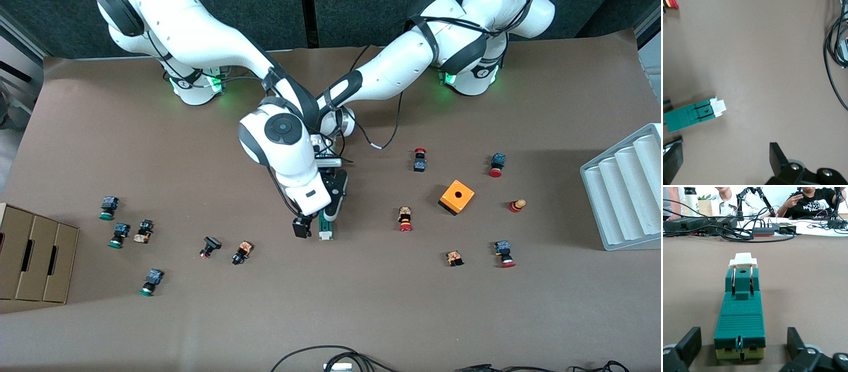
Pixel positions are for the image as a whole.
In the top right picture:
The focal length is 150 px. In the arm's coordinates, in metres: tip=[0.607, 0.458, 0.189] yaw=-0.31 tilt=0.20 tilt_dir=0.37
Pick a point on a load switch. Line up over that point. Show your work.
Load switch: at (694, 114)
Going straight down, the gripper lands at: (717, 118)
Error right in the image ≈ -0.050 m
Error up in the image ≈ 0.018 m
Image right, in the arm's axes = (cos(yaw), sin(yaw)) = (cos(-0.31), sin(-0.31)) = (0.952, -0.305)
Image up, in the arm's axes = (-sin(yaw), cos(yaw)) = (0.305, 0.952)
Move = error right · image right + error up · image up = -0.050 · (0.952, -0.305) + 0.018 · (0.305, 0.952) = (-0.042, 0.032) m
Target = tip + move = (0.607, 0.458) + (-0.042, 0.032) = (0.565, 0.490) m
Distance to move = √((-0.042)² + 0.032²) = 0.053 m
Lined up before moving (within 0.02 m)? 0.053 ≥ 0.02, so no
